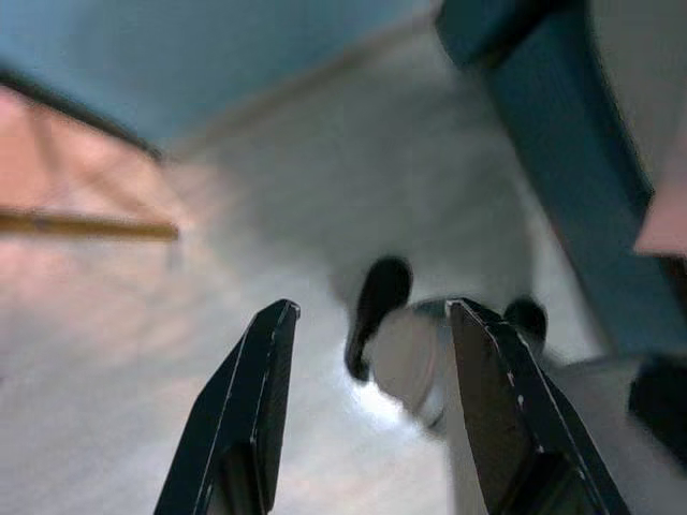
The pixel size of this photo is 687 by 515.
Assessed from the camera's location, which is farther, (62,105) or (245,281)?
(245,281)

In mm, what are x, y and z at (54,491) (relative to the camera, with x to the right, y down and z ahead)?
(-425, 344, 629)

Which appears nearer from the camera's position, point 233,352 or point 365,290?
point 233,352

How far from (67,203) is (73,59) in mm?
353

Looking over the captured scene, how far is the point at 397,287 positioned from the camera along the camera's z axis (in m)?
0.605

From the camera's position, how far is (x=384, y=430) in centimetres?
64.7

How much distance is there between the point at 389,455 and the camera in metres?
0.651

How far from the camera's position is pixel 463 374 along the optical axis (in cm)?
10.2

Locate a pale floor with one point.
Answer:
(268, 216)

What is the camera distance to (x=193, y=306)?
0.630 metres

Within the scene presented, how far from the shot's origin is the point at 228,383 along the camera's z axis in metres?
0.077

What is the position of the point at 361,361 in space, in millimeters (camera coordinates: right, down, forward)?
(20, 149, 617)

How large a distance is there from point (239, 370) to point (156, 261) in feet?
1.986

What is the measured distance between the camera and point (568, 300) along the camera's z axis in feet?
2.139

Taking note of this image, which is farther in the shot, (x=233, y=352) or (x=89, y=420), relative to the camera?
(x=89, y=420)

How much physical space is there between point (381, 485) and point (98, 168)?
24.55 inches

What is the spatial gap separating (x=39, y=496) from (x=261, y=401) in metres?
0.772

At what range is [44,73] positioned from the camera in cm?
33.0
